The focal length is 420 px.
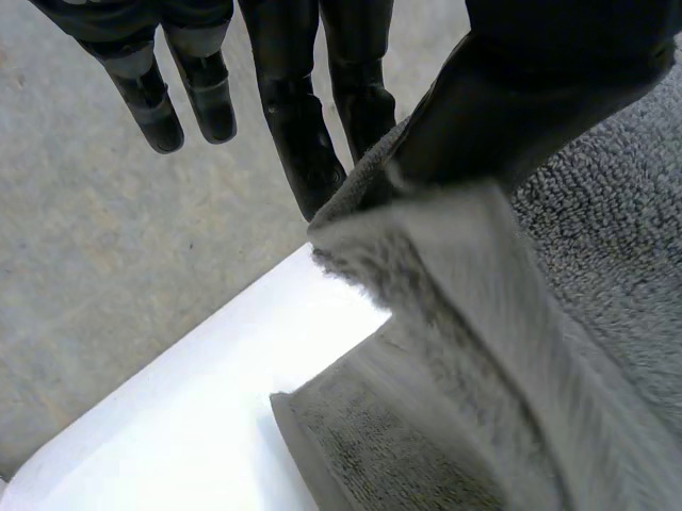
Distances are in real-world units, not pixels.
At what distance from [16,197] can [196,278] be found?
0.837 ft

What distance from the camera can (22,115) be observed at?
1.700ft

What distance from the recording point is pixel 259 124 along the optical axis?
66.9 cm

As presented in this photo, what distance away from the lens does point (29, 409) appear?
1.943ft

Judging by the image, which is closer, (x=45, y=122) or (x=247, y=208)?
(x=45, y=122)

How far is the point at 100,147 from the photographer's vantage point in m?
0.567

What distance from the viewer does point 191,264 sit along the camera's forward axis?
66.1 centimetres

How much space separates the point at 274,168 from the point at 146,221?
8.52 inches

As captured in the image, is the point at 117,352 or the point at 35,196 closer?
the point at 35,196

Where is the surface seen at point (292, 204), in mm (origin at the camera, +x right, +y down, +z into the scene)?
(-86, -94, 726)

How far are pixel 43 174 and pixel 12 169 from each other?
1.25 inches

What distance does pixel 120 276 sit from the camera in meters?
0.614

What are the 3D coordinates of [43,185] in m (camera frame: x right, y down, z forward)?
(-0.392, -0.096, 0.543)

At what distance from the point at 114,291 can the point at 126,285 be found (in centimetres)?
1.7

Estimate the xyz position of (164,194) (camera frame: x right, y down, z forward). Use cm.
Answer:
(-26.4, -9.7, 62.1)

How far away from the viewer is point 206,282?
680 mm

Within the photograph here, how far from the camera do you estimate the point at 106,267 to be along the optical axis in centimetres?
60.2

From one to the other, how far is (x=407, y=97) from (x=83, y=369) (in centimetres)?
72.2

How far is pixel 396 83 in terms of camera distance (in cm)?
78.3

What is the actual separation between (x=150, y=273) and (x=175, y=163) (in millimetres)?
170

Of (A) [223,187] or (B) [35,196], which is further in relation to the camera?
(A) [223,187]
